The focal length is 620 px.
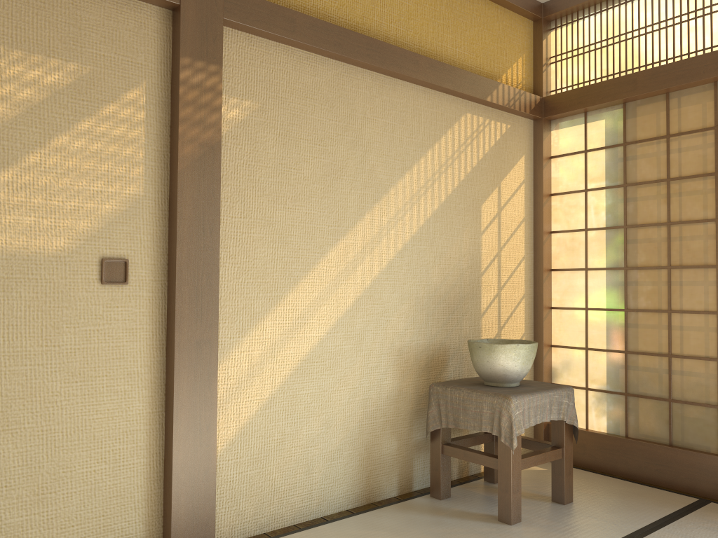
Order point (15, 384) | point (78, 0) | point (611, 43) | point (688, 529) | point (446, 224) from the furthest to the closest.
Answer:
point (611, 43) → point (446, 224) → point (688, 529) → point (78, 0) → point (15, 384)

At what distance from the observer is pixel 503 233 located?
391cm

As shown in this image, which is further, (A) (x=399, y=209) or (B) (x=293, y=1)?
(A) (x=399, y=209)

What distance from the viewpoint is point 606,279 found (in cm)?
381

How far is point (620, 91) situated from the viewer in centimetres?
369

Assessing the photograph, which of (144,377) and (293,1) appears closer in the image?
(144,377)

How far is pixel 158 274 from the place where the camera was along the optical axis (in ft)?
8.19

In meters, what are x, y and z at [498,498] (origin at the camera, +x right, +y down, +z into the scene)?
(0.65, 1.08, 2.92)

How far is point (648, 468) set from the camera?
139 inches

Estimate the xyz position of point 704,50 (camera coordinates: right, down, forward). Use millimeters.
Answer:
(1895, -1198, 3411)

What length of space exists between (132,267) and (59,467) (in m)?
0.77

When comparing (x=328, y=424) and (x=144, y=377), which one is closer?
(x=144, y=377)

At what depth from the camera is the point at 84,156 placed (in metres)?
2.32

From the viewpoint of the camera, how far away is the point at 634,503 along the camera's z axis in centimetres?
317

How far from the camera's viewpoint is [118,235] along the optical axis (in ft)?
7.87

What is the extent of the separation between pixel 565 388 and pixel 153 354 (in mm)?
2002

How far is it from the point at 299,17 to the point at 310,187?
0.78 m

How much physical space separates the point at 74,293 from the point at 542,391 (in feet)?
7.01

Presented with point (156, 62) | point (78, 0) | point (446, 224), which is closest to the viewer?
point (78, 0)

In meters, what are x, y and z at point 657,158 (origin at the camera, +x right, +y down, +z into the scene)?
(1.73, -0.64, 3.60)

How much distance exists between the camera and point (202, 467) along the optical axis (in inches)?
98.9

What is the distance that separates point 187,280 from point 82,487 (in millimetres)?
853

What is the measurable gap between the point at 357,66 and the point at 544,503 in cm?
242
